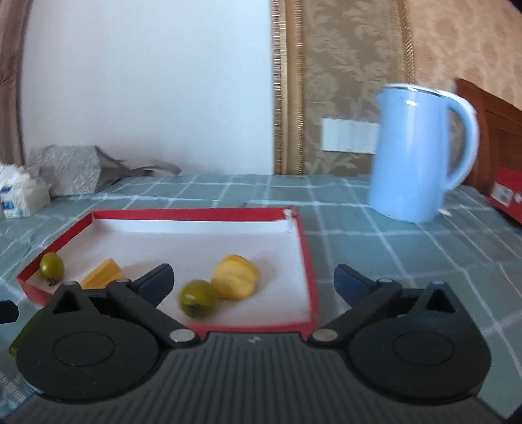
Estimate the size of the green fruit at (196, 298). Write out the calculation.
Physical size ≈ 3.1 cm
Edges: (185, 284), (209, 313)
Apparent size = √((209 - 185)² + (313 - 284)²) = 38 px
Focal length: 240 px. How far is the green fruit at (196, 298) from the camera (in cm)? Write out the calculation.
Distance = focal length · physical size / apparent size = 240 · 3.1 / 38 = 19.6 cm
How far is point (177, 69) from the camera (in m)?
0.660
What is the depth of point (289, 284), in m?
0.232
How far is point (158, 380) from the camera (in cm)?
3.9
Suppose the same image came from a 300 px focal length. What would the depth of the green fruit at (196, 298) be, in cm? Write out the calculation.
Distance = focal length · physical size / apparent size = 300 · 3.1 / 38 = 24.5 cm
